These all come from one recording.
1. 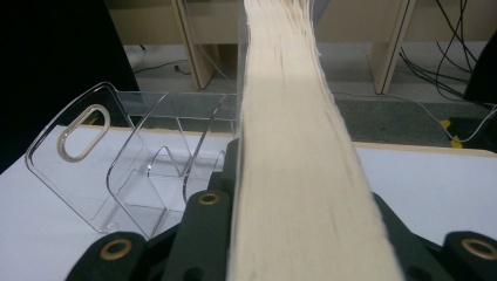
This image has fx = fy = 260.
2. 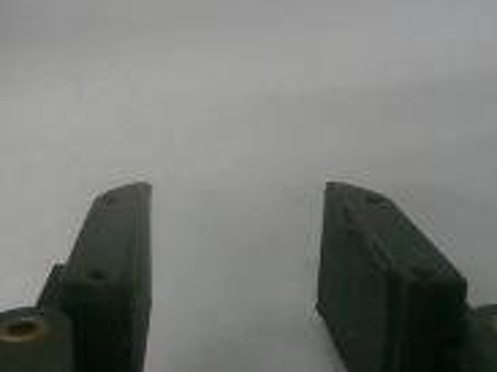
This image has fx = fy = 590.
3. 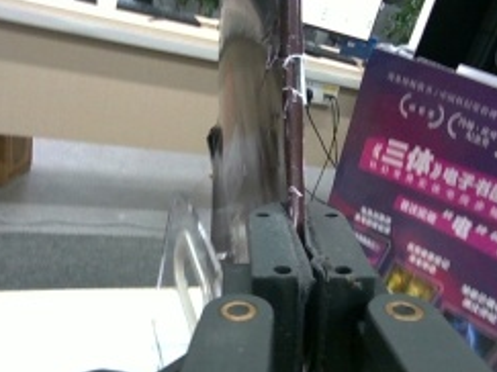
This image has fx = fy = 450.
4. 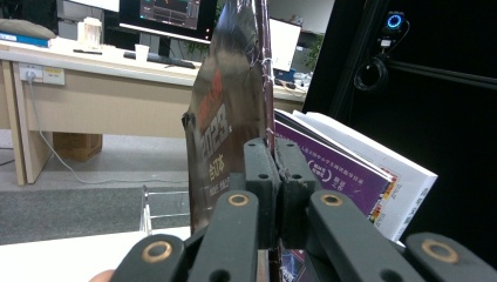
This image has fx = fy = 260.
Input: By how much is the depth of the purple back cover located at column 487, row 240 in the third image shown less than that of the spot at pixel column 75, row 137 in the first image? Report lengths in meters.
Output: 0.09
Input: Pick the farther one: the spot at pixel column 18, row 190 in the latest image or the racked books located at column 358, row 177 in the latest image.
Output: spot at pixel column 18, row 190 in the latest image
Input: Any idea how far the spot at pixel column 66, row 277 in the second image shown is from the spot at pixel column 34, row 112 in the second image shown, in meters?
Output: 0.12
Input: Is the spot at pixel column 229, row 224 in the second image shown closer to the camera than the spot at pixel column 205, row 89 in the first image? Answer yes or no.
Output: Yes.
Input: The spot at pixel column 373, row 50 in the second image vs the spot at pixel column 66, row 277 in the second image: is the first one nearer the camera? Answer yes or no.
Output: No.
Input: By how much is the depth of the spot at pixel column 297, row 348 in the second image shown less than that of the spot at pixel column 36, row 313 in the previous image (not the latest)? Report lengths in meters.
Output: 0.25
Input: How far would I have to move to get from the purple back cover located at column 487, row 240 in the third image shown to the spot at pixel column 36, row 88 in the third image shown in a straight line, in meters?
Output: 1.40
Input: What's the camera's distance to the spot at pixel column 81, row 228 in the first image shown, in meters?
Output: 0.34
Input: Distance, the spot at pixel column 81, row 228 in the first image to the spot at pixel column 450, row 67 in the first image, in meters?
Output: 2.15
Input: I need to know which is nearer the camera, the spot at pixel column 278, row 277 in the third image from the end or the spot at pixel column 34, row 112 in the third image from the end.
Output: spot at pixel column 278, row 277 in the third image from the end
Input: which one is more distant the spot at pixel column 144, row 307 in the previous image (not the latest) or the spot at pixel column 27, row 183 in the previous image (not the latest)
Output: spot at pixel column 27, row 183 in the previous image (not the latest)
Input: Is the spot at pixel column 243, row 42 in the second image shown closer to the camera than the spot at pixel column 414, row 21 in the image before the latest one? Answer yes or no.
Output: Yes.
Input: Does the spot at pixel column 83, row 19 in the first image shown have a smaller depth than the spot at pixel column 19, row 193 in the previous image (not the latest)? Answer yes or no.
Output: Yes.
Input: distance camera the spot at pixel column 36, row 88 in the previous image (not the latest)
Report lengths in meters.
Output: 1.36
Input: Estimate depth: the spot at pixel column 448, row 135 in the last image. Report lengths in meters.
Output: 1.04
